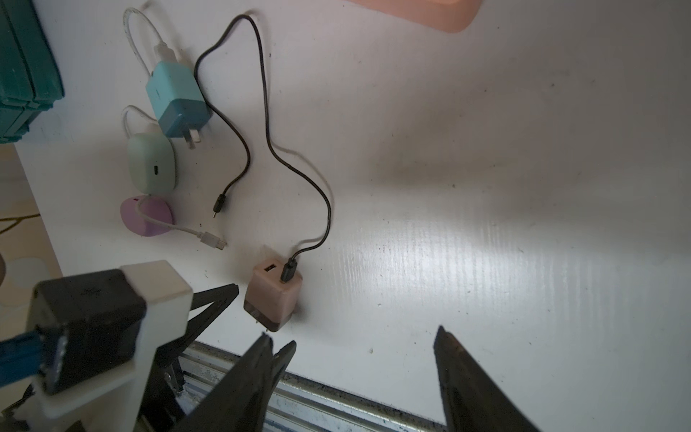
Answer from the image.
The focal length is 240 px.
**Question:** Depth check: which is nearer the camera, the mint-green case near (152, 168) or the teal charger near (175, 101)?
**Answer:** teal charger

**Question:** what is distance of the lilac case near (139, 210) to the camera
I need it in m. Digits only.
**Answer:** 0.260

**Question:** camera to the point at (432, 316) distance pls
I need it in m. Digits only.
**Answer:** 0.176

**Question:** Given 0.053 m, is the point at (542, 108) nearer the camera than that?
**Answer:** nope

